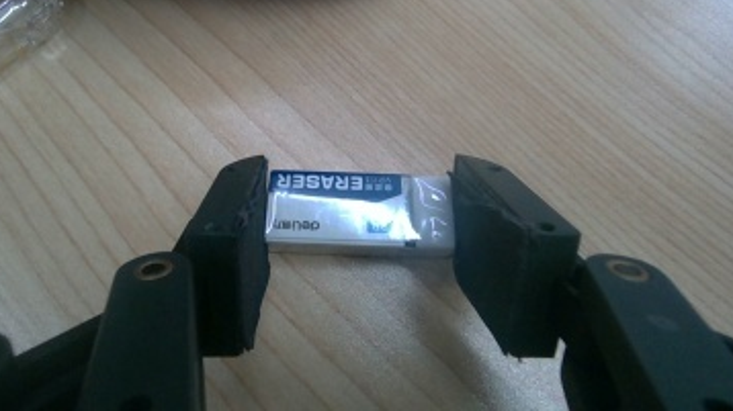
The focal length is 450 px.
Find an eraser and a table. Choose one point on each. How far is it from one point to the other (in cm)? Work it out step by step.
Eraser: pixel (359, 213), depth ≈ 8.6 cm
Table: pixel (605, 52), depth ≈ 13.3 cm
Difference in the image plane ≈ 8.9 cm
Depth difference = 13.3 - 8.6 = 4.7 cm
Straight-line distance = sqrt(difference in the image plane^2 + depth difference^2) = sqrt(8.9^2 + 4.7^2) = 10.1 cm
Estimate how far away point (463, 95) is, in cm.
12.7
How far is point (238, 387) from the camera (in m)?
0.097
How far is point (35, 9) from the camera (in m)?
0.132
